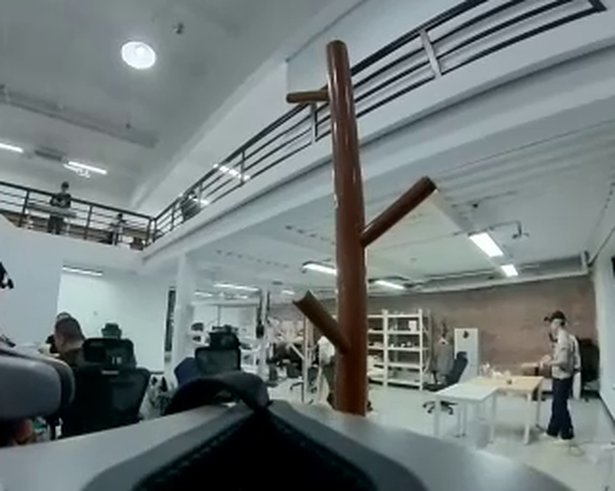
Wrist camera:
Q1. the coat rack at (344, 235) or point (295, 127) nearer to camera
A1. The coat rack at (344, 235) is closest.

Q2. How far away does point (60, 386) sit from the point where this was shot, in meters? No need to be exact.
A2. Looks like 0.08m.

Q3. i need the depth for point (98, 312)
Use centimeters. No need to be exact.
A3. I'd estimate 508cm.

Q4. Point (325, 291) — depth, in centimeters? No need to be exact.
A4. 499cm.

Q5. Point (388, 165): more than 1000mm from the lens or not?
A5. Yep

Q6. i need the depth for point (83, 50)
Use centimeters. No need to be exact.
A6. Approximately 331cm.

